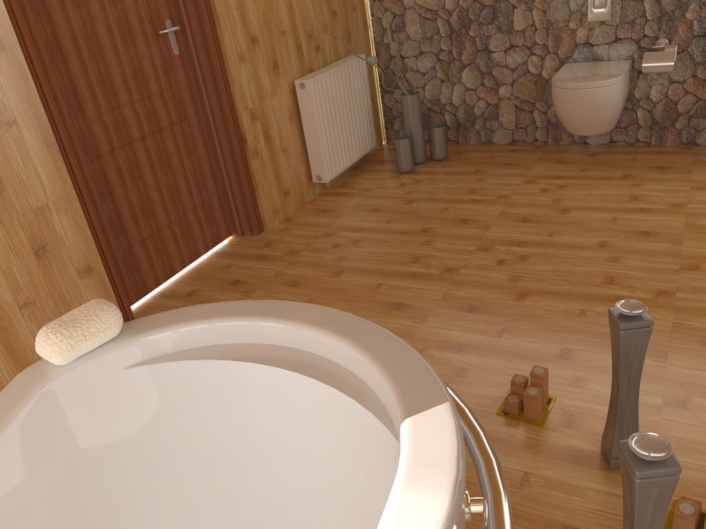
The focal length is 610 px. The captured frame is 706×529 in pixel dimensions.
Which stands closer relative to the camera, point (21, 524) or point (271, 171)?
point (21, 524)

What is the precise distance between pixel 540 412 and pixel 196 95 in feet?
7.14

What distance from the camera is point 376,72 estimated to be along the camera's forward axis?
4.23 m

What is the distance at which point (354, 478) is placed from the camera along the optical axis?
118 cm

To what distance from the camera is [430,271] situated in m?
2.68

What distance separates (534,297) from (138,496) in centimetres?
163

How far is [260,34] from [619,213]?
199 cm

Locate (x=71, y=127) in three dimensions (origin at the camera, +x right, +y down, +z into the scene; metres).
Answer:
(-1.11, -0.54, 2.41)

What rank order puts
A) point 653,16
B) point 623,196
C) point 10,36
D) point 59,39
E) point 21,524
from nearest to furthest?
point 21,524 → point 10,36 → point 59,39 → point 623,196 → point 653,16

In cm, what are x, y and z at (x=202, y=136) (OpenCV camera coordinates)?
(-75, -64, 305)

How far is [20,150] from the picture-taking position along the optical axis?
208 centimetres

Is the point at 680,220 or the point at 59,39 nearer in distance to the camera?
the point at 59,39

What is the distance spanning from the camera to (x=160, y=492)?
1300 millimetres

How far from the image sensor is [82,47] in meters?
2.42

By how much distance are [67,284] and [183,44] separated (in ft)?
4.23

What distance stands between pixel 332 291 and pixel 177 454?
141cm

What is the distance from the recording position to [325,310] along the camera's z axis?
1182 mm

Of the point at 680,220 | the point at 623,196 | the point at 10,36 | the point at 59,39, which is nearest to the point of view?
the point at 10,36

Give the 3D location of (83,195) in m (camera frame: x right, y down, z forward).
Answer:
(-1.03, -0.27, 2.34)

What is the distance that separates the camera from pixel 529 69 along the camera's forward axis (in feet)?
12.3

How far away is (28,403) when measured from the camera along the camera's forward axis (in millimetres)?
1090

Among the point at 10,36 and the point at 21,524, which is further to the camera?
the point at 10,36

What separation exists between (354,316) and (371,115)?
305 centimetres
